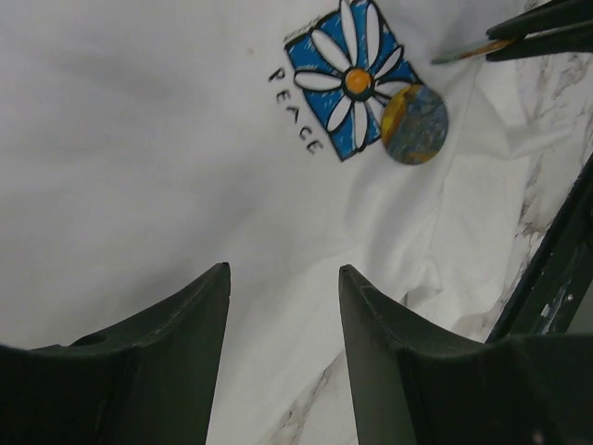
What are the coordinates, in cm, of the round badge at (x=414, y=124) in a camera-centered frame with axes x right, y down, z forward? (7.4, -6.6, 23.2)
